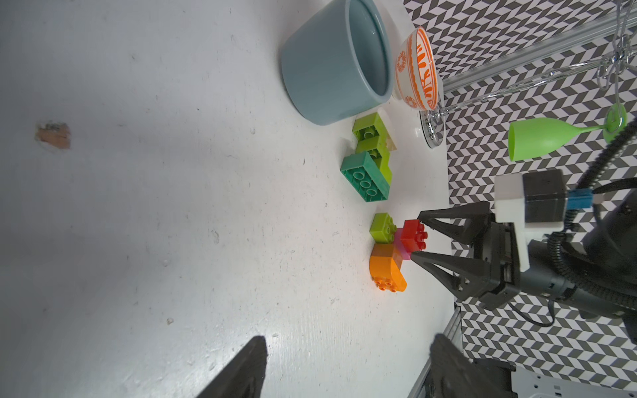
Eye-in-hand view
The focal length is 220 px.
<question>Left or right: where is the lime green brick near (383, 228) relative to the jaws?</question>
<answer>right</answer>
<question>In gripper-forward terms, how far away is the lime green brick near (383, 228) from the tips? Measure in inches. A rough figure will do. Digits only.</question>
<answer>8</answer>
